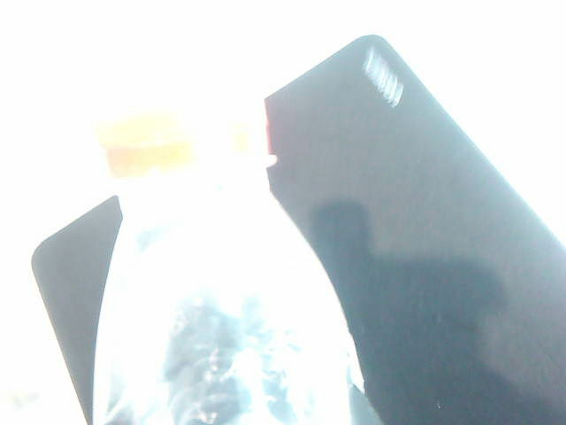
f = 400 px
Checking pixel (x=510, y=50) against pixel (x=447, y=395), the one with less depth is pixel (x=447, y=395).
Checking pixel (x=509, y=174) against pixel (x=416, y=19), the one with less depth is pixel (x=509, y=174).
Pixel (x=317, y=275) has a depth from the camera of 234 mm.
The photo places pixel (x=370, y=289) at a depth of 226 mm.
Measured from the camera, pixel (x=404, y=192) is 237 mm away.
